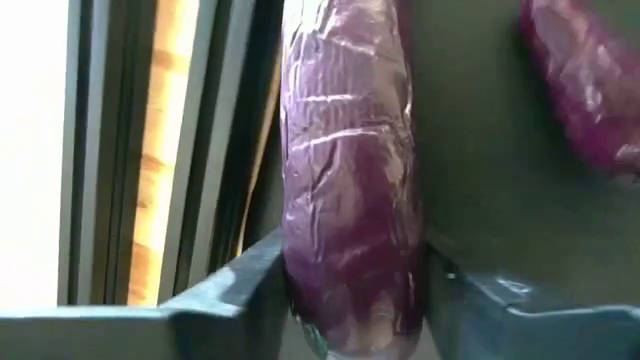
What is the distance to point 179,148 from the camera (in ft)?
0.398

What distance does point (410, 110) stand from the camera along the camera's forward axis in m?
0.077

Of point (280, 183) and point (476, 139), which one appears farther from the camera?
point (280, 183)

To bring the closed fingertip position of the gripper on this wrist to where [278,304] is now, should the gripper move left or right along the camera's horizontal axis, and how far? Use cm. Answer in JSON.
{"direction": "left", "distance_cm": 2.1}

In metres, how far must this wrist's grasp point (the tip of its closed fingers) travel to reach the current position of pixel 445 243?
0.031

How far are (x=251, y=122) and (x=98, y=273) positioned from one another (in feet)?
0.359

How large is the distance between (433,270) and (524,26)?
0.071m

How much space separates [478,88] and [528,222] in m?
0.044

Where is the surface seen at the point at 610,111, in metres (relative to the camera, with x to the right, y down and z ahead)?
(0.070, -0.018, 0.078)

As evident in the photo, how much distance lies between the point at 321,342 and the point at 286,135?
0.169 feet

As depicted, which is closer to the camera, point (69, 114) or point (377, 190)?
point (377, 190)

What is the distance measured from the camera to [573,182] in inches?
3.71

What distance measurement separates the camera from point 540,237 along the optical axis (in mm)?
99

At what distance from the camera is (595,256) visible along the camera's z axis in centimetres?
9.5

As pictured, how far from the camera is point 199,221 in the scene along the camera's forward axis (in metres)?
0.125

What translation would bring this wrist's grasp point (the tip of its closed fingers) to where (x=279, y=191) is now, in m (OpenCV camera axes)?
(-0.027, -0.016, 0.017)

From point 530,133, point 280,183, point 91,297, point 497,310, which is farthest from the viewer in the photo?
point 91,297

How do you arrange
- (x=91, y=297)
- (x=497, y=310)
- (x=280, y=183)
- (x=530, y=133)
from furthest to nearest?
(x=91, y=297), (x=280, y=183), (x=530, y=133), (x=497, y=310)

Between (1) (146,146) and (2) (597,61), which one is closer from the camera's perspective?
(2) (597,61)

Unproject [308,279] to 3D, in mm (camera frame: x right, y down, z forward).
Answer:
(-3, 23, 77)

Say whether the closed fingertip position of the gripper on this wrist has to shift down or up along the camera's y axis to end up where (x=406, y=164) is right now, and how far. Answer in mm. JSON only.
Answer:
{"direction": "up", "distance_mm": 23}

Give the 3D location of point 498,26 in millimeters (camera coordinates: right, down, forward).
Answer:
(51, -46, 93)

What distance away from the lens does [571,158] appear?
0.308 ft

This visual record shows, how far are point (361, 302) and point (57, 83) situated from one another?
164 millimetres

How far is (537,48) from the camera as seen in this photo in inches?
3.41

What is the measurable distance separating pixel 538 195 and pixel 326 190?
6.8 cm

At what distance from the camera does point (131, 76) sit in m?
0.127
